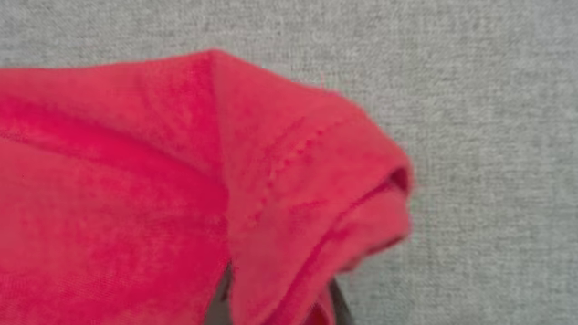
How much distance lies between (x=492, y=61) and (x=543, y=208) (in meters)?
0.044

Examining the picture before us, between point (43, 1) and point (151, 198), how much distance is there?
2.98 inches

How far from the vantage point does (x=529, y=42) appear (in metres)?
0.136

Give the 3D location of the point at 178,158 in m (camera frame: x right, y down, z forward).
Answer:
(-0.032, -0.001, 0.126)

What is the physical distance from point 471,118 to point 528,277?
4.7cm

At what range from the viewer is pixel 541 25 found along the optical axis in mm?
137

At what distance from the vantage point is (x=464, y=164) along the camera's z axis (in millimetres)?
131

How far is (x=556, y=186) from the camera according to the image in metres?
0.130

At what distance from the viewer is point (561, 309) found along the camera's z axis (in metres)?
0.127

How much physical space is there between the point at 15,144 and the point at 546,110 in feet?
0.513

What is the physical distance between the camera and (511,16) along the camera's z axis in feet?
0.450

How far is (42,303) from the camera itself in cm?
12.7

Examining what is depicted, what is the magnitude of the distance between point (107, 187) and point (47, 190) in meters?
0.018

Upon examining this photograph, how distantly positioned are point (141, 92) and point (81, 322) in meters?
0.070

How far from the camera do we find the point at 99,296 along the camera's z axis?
128 millimetres

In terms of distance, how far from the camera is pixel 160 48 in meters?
0.139

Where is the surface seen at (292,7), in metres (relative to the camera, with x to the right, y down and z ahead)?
(0.001, -0.047, 0.140)

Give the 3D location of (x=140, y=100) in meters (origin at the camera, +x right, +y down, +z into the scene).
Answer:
(-0.043, -0.017, 0.126)
